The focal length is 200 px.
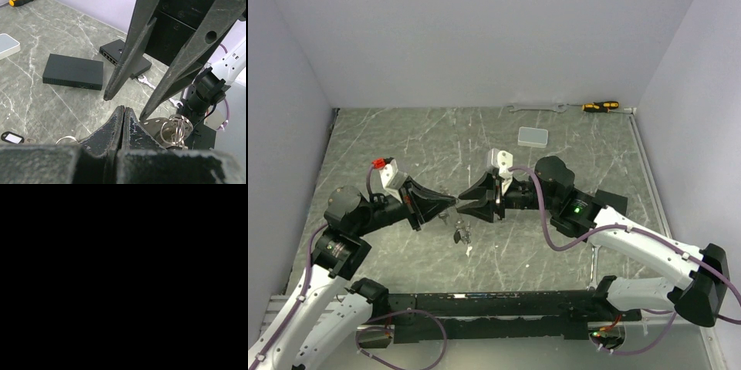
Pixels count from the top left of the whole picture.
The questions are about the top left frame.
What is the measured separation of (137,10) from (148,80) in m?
0.51

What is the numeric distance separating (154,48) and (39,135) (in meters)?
0.36

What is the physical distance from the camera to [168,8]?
158 mm

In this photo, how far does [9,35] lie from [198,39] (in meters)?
0.62

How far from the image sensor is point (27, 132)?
448mm

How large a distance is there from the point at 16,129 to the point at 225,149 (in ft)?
1.76

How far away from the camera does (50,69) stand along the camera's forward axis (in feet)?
1.80

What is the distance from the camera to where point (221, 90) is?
49.4 cm

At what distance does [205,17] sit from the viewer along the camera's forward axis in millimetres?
133

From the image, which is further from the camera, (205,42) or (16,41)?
(16,41)

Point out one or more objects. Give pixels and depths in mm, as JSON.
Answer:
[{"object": "black-framed white tag", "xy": [13, 137], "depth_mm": 430}]

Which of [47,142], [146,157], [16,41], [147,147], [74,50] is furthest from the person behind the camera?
[74,50]

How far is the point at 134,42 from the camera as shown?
15.1cm

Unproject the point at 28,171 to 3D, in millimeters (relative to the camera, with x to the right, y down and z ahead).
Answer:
(-15, 13, 33)

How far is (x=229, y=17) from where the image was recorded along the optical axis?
0.13 metres

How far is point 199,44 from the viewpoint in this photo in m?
0.14

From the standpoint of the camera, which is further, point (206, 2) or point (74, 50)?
point (74, 50)

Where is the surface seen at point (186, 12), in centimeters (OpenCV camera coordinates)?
(5.1, -6.4, 15.4)
